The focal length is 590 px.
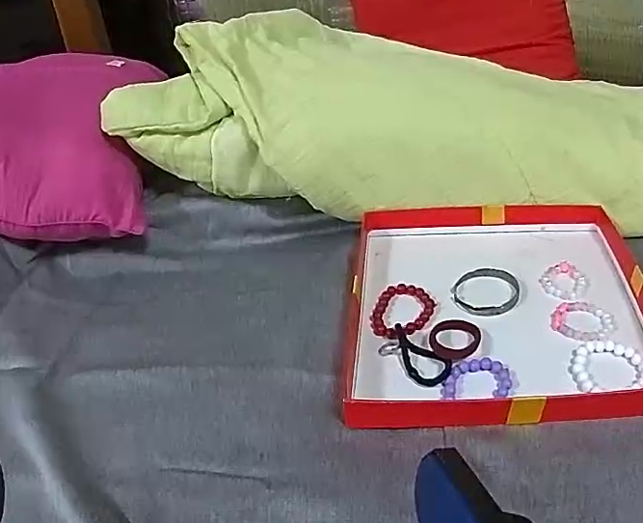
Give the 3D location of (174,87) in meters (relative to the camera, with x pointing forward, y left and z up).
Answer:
(0.654, 0.165, 0.205)

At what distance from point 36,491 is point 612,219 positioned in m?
0.61

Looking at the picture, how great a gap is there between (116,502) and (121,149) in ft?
1.41

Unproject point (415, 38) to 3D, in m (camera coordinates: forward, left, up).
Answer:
(1.042, -0.186, 0.411)

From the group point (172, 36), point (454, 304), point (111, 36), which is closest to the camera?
point (454, 304)

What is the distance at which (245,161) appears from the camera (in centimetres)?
63.1

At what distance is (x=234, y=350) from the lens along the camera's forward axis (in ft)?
1.69

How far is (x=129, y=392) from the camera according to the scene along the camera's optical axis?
0.48 meters

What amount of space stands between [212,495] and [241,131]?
386mm

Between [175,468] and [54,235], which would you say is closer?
[175,468]

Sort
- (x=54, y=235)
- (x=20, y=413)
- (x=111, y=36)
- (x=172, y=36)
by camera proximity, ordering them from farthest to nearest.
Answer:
(x=172, y=36), (x=111, y=36), (x=54, y=235), (x=20, y=413)

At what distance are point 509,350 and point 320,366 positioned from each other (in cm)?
16.0

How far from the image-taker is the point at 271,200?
68.9 centimetres

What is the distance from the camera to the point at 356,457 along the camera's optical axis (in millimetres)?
406

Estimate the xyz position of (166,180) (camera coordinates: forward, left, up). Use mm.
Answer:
(724, 193, 103)

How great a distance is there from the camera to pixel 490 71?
0.66m

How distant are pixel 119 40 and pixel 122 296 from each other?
64.4cm

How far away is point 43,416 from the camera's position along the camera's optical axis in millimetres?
451

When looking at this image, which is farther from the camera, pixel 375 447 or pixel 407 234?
pixel 407 234

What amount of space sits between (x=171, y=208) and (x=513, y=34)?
2.333ft

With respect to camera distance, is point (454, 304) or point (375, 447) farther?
point (454, 304)

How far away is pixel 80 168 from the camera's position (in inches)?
25.05

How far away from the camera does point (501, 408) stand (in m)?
0.40
